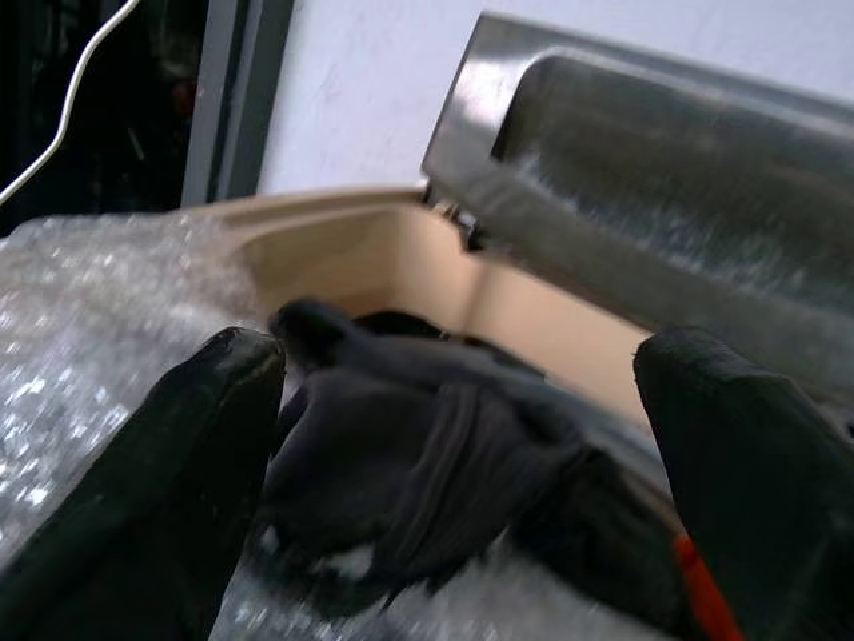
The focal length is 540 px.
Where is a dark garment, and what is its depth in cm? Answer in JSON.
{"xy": [739, 410], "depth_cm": 7.0}
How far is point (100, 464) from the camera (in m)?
0.061
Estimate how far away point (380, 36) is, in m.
0.651
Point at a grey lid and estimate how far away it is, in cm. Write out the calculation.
Pixel: (677, 192)
Edge pixels: (625, 316), (713, 73)
Size in the image = √((713 - 625)² + (316 - 73)²) = 258 px
Real size ≈ 17.4 cm
Distance = focal length · real size / size in the image = 540 · 17.4 / 258 = 36.4 cm
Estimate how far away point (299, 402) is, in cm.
14.9
